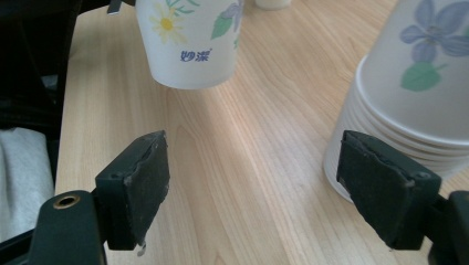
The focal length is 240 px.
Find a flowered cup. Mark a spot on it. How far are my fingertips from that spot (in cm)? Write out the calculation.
Where the fingertips would meet: at (253, 146), depth ≈ 11.2 cm
Flowered cup: at (189, 28), depth ≈ 11.9 cm
Ahead = object depth − fingertip depth = 11.9 − 11.2 = 0.7 cm
Right of the fingertips ≈ -3.1 cm
Down from the fingertips ≈ -5.8 cm
Straight-line distance = √(ahead² + right² + down²) = √(0.7² + (-3.1)² + (-5.8)²) = 6.6 cm
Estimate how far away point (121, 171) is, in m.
0.07
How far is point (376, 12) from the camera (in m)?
0.31
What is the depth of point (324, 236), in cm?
17.1
